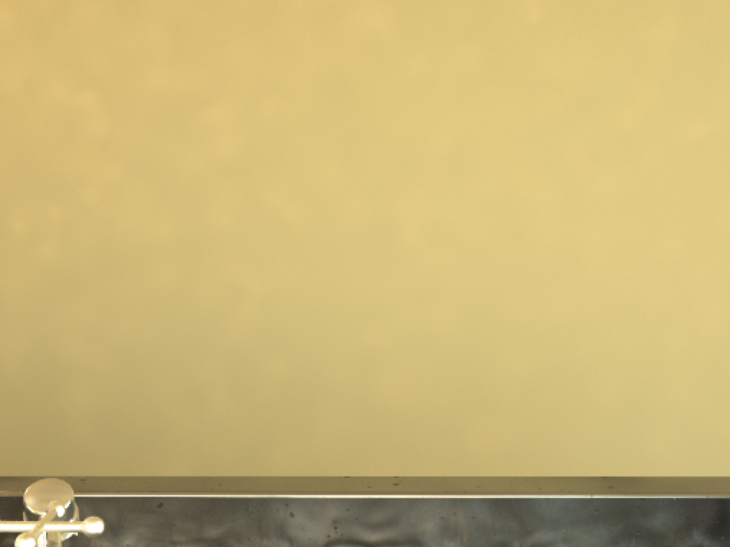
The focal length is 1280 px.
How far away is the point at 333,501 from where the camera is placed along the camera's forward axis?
194cm

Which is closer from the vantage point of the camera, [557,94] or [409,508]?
[409,508]

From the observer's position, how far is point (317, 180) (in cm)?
427

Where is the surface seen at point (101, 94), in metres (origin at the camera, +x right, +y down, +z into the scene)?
(-0.89, -0.61, 4.26)

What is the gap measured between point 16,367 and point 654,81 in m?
2.35

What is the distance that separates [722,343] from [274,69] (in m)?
1.72

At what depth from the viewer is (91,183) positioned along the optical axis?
169 inches

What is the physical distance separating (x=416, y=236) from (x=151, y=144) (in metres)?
0.94

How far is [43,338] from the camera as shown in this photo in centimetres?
435

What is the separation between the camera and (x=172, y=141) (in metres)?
4.27

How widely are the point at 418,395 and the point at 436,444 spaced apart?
0.18 m

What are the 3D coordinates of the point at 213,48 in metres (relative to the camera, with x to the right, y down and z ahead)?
(-0.50, -0.75, 4.23)

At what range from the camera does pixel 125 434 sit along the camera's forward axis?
439cm

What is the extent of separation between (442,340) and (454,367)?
0.10 metres

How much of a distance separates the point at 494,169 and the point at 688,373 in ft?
3.05

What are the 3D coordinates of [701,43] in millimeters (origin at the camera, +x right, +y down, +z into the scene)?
(1069, -733, 4195)

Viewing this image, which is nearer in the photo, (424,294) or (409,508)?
(409,508)

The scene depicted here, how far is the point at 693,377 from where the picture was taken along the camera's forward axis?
432 centimetres

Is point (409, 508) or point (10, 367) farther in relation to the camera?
point (10, 367)

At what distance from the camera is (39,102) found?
14.0 ft

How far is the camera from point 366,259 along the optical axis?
4.30 meters
